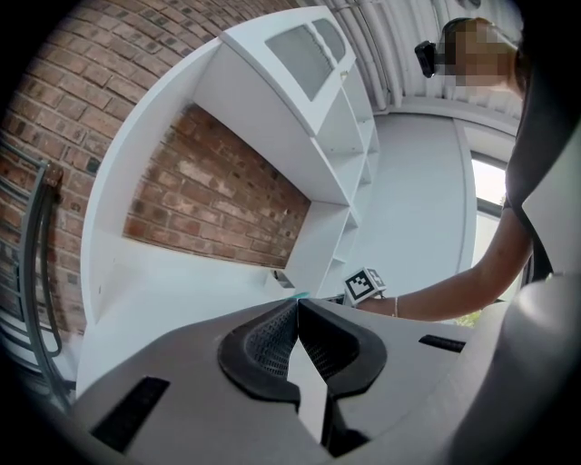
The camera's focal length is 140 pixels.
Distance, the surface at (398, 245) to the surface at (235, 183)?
99.0cm
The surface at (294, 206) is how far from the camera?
80.7cm
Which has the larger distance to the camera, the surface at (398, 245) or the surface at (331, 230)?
the surface at (398, 245)
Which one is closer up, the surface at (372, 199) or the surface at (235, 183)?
the surface at (235, 183)
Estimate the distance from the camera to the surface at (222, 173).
45.8cm
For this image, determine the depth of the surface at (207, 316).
26.5cm
